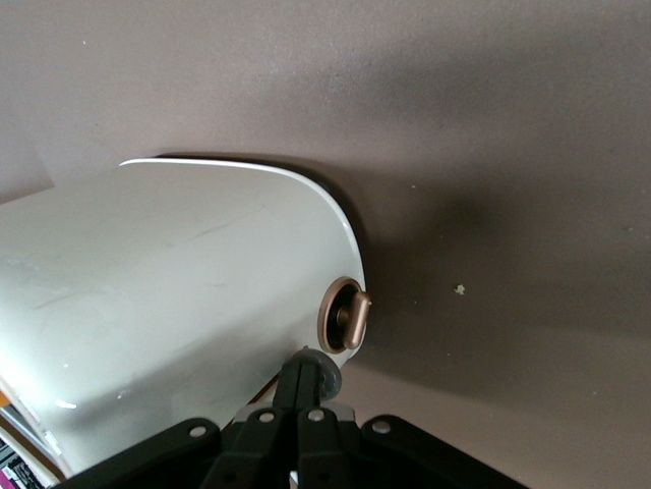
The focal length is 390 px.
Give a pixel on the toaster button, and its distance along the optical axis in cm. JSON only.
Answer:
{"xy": [329, 375], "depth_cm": 15.1}

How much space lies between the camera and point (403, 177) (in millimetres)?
196

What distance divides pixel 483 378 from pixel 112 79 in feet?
1.07

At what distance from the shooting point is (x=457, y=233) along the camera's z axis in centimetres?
19.3

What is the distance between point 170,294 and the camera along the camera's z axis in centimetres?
13.7

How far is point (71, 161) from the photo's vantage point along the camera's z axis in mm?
378

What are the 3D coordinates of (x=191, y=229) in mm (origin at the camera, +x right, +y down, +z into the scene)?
(-57, -6, 162)

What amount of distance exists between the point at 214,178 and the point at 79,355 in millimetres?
118

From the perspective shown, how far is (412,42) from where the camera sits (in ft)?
0.55

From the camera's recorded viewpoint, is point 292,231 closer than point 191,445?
No

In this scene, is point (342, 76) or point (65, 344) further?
point (342, 76)

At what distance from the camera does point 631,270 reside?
0.16m

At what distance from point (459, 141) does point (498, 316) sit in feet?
0.30

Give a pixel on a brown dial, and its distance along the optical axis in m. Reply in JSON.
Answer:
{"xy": [344, 314], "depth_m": 0.198}

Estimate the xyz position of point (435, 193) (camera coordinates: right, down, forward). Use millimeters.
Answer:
(51, -25, 190)

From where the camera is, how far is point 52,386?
0.374 feet

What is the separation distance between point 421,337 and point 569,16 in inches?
6.68

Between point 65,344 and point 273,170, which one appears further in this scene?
point 273,170

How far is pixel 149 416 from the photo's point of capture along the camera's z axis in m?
0.12
